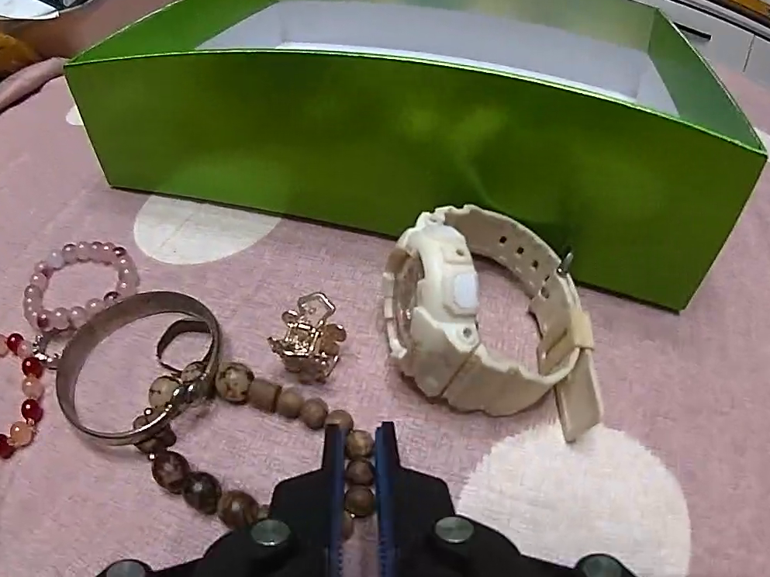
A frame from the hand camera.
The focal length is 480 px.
Query: In this image, is the watch at (430,287) narrower than 13 centimeters?
Result: Yes.
Query: how far is it the green box at (430,84) to the watch at (430,287)
Result: 6.2 centimeters
